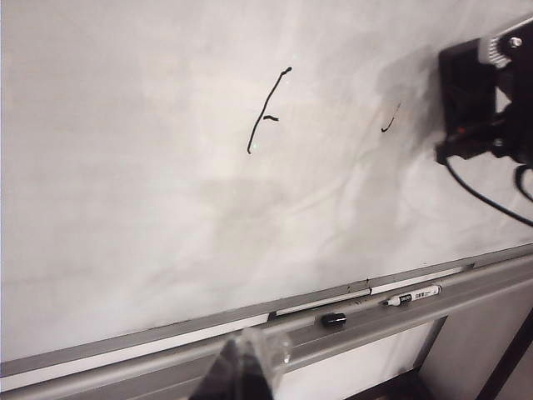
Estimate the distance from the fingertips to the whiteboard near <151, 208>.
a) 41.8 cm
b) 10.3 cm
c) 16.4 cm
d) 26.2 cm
d) 26.2 cm
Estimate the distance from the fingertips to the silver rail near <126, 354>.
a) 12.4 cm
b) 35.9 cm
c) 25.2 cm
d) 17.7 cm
b) 35.9 cm
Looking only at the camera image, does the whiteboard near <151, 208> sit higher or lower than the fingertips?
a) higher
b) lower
a) higher
